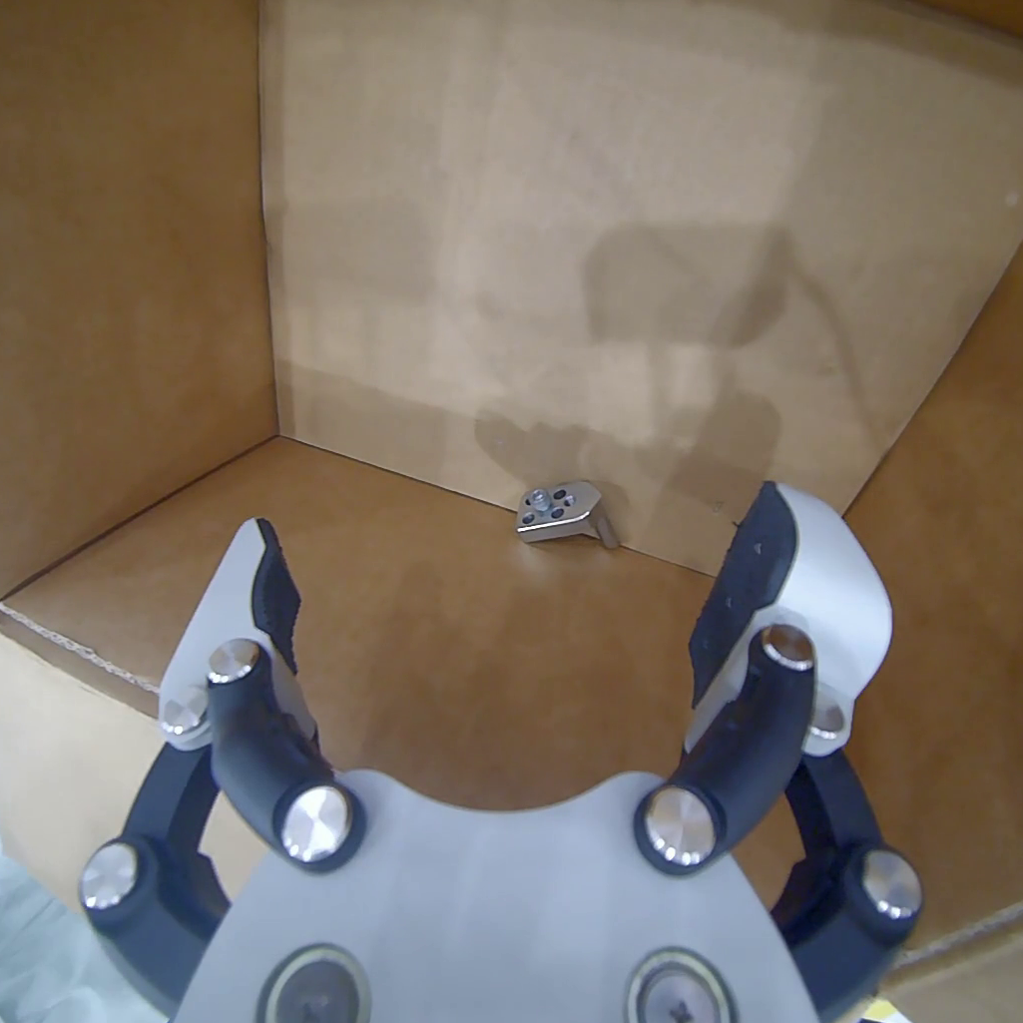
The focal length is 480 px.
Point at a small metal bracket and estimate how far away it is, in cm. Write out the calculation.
Position in the image: (571, 509)
Endpoints: (518, 509), (606, 515)
Size in the image = √((606 − 518)² + (515 − 509)²) = 88 px
Real size ≈ 4.3 cm
Distance = focal length × real size / size in the image = 480 × 4.3 / 88 = 23.5 cm
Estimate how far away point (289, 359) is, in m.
0.248
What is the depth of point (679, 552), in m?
0.236
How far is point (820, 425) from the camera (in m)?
0.189
